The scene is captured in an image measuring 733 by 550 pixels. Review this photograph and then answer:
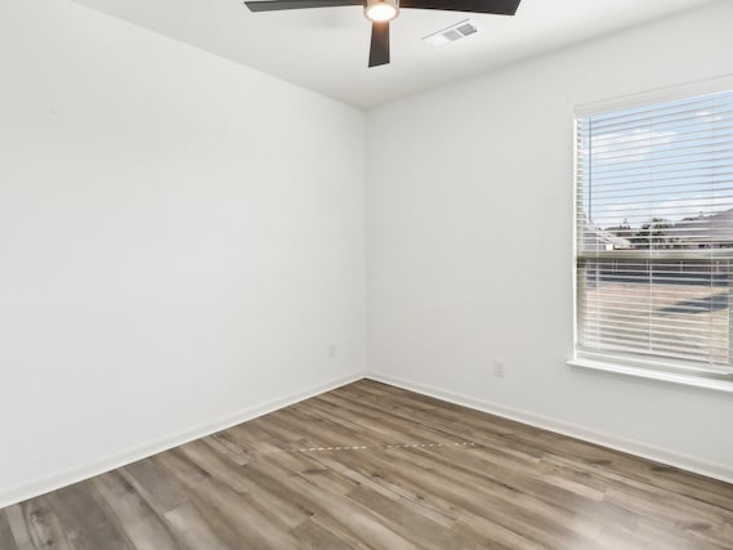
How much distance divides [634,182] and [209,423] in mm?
3357

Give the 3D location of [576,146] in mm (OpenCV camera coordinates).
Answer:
(1463, -898, 3000)

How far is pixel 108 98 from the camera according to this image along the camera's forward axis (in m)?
2.58

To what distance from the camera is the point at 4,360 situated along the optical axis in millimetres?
2237

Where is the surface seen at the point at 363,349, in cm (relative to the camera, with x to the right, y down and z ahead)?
(-3, 78, 446)

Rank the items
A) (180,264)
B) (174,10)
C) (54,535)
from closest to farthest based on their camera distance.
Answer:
(54,535), (174,10), (180,264)

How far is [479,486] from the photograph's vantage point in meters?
2.41

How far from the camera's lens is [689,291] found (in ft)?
8.59

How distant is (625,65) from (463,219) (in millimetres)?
1488

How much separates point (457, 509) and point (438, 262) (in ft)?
6.82

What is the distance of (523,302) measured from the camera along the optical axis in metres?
3.28

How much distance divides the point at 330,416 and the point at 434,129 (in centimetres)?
259

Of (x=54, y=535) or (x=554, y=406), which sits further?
(x=554, y=406)

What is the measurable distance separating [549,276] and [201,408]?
271cm

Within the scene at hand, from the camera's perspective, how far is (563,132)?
9.92ft

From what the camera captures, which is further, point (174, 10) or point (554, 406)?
point (554, 406)

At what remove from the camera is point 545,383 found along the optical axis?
3186 mm

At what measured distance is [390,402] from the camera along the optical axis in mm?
3717

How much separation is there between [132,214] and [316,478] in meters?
1.99

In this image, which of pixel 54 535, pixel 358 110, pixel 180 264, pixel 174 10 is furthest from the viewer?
pixel 358 110

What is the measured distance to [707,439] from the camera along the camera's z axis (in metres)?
2.52

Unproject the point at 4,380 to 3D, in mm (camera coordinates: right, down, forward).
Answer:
(-1912, 558, 2241)

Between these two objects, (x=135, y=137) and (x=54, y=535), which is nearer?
(x=54, y=535)
